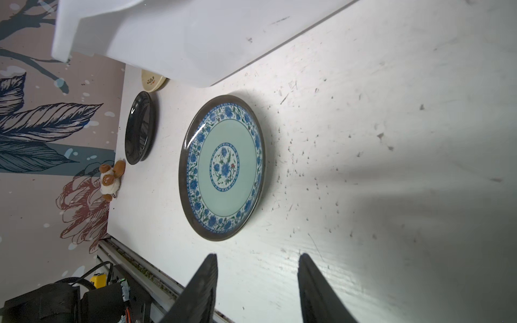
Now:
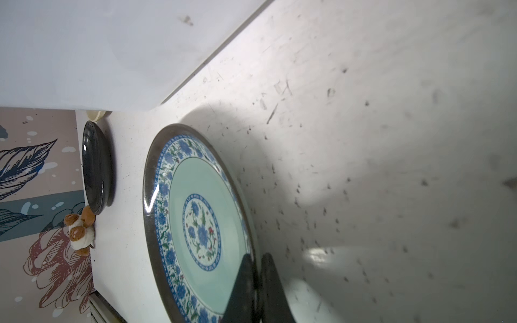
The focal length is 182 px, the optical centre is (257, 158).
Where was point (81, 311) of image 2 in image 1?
[90, 251]
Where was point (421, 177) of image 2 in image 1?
[348, 133]
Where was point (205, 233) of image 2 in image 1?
[227, 167]
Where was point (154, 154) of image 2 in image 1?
[202, 116]
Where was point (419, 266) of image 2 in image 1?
[341, 177]
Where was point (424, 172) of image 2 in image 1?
[350, 131]
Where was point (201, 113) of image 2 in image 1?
[239, 94]
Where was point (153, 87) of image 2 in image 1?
[213, 72]
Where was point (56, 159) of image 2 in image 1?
[99, 119]
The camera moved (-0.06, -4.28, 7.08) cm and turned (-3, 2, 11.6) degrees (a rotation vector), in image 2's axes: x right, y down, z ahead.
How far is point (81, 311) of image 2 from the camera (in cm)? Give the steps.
In image 1: (90, 251)
Lens distortion: small, but non-square pixels can throw off triangulation
Estimated depth ≈ 48.3 cm
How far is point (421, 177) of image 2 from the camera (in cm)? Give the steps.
In image 1: (348, 133)
Lens distortion: small
Without the rotation = (348, 133) rotated by (3, -2, -11.6) degrees = (333, 107)
Shift in x = 333 - 421 = -88 px
Pixels from centre = 333 - 257 = 76 px
Depth = (focal length × move right - pixels from centre × move ahead) / shift = (182 × (-0.06) - 76 × 7.08) / (-88) = (-10.92 - 538.08) / (-88) = -549 / (-88) = 6.2 cm
